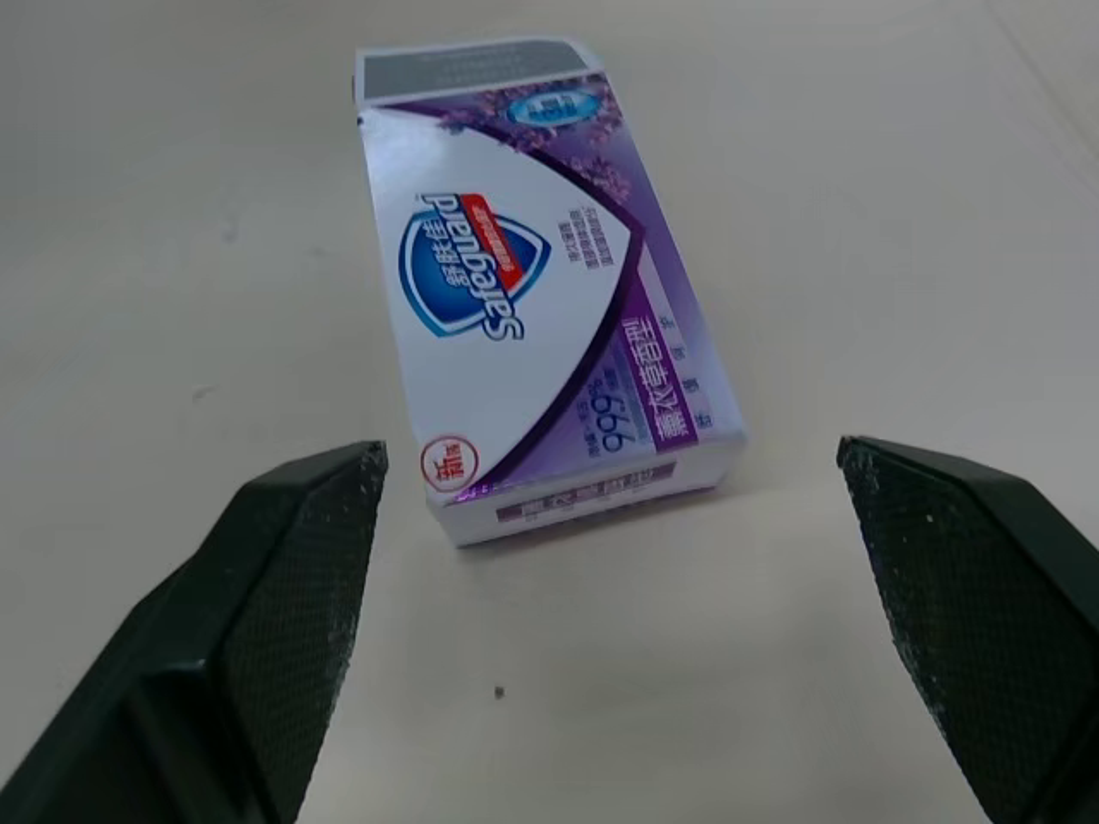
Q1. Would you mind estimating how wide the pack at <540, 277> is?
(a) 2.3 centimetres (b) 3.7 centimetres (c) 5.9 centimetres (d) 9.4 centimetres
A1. c

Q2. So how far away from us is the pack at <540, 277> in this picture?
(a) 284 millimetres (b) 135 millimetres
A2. b

